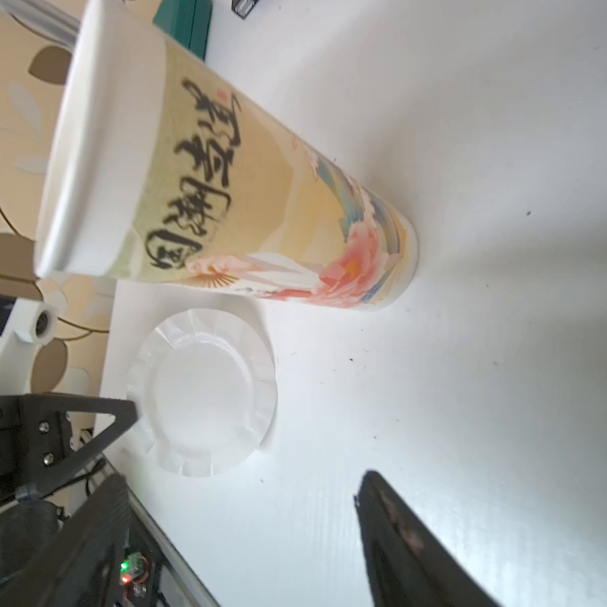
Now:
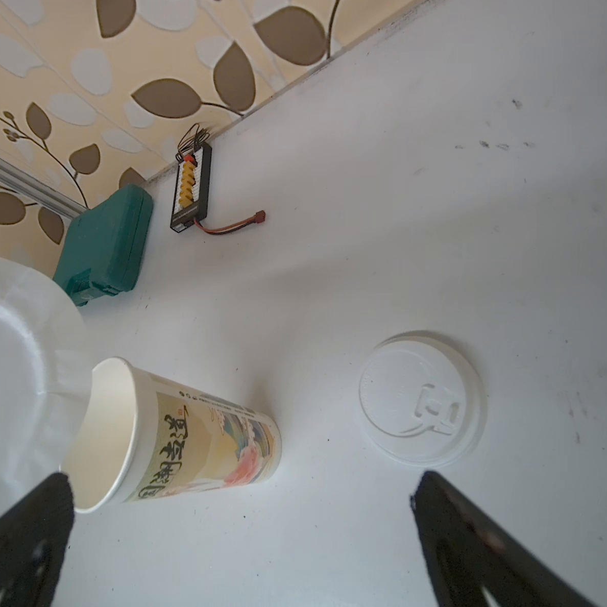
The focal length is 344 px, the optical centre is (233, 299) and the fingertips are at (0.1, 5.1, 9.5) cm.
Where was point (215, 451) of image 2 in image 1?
[300, 206]
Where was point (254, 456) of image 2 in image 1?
[373, 245]
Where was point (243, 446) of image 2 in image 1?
[355, 220]
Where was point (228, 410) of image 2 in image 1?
[325, 158]
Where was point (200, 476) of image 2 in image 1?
[274, 247]
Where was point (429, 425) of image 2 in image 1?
out of view
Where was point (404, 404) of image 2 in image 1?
out of view
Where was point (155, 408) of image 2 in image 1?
[159, 55]
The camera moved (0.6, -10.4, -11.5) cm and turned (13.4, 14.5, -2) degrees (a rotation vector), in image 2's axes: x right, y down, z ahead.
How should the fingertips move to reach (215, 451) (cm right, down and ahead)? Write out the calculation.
Same point in image 1: (300, 206)
Lens distortion: small, but non-square pixels can throw off triangulation
Estimated depth ~ 24.9 cm
Right of the camera ~ -1.4 cm
Down from the camera ~ 10.3 cm
From the fingertips = (right, down, depth) - fingertips = (-1.4, 10.3, 24.9) - (0.1, 5.1, 9.5) = (-1.5, 5.2, 15.4) cm
Would closing now pinch that exact spot? no
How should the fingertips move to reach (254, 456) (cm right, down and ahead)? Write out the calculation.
Same point in image 1: (373, 245)
Lens distortion: small, but non-square pixels can throw off triangulation
Estimated depth ~ 28.7 cm
Right of the camera ~ 1.7 cm
Down from the camera ~ 12.2 cm
From the fingertips = (right, down, depth) - fingertips = (1.7, 12.2, 28.7) - (0.1, 5.1, 9.5) = (1.6, 7.1, 19.2) cm
Would closing now pinch that exact spot? no
